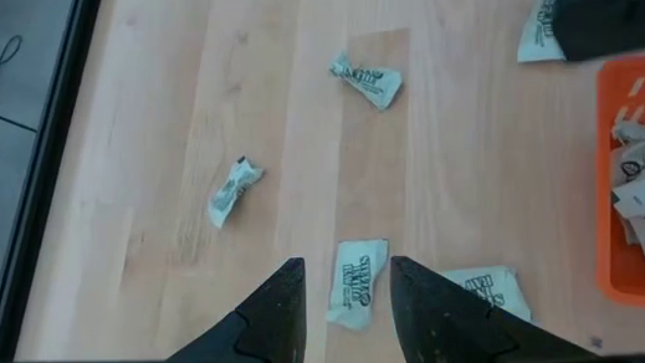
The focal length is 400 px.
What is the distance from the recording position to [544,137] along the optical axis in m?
0.25

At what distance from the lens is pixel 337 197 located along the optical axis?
0.940 ft

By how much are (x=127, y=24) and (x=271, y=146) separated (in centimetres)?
24.4

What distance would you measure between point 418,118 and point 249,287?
17.0 centimetres

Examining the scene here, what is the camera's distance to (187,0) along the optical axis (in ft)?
1.33

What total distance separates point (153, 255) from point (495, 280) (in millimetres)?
260

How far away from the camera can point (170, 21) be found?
0.40 metres

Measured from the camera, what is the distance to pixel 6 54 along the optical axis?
7.178 ft

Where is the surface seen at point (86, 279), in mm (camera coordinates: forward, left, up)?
(347, 212, -87)

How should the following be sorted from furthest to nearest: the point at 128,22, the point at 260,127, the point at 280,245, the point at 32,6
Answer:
the point at 32,6 > the point at 128,22 > the point at 260,127 > the point at 280,245

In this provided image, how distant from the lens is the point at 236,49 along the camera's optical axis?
0.36 m

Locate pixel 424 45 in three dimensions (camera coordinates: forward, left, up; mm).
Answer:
(297, -73, 98)

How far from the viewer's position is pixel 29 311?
361mm

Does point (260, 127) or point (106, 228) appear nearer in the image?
point (260, 127)

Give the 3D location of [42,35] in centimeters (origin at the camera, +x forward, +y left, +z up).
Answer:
(211.2, 149.7, 78.1)

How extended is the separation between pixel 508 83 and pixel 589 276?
0.416ft

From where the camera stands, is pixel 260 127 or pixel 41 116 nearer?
pixel 260 127

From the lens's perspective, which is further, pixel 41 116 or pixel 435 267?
pixel 41 116

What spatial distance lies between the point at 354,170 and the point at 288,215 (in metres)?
0.06

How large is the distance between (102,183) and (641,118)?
411 mm

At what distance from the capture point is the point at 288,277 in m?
0.09

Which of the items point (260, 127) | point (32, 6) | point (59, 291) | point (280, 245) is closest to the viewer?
point (280, 245)

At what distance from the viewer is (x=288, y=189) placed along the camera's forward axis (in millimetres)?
302
